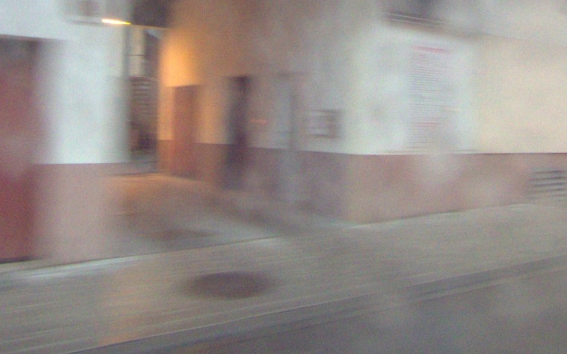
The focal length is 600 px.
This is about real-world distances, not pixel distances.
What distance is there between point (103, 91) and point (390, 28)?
4210 mm

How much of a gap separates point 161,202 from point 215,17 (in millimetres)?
3997

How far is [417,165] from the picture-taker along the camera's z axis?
28.6ft

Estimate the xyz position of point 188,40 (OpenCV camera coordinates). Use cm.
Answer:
(-205, -280, 1264)

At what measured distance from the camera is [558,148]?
1073 cm

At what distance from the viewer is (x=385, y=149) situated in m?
8.37

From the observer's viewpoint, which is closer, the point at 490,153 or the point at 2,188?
the point at 2,188

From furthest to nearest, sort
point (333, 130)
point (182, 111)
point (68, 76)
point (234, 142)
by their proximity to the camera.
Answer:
point (182, 111) > point (234, 142) > point (333, 130) > point (68, 76)

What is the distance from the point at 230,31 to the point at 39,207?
6.05 m

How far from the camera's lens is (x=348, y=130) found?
27.2ft

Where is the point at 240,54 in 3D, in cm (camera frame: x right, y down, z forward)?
(-79, -215, 1082)

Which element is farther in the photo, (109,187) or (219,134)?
(219,134)

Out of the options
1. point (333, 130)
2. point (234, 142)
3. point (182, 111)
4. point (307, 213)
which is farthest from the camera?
point (182, 111)

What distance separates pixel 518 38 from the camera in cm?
987

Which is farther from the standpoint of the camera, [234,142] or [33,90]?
[234,142]

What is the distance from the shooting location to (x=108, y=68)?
610 centimetres

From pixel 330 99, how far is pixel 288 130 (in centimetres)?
150

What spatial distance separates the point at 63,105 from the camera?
233 inches

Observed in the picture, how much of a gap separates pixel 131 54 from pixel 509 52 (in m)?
18.4

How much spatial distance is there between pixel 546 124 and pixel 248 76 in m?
5.37

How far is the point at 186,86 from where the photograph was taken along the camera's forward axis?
12737 mm

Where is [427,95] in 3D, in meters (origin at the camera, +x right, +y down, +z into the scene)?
(2.17, -1.18, 8.86)

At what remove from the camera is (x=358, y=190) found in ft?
26.8
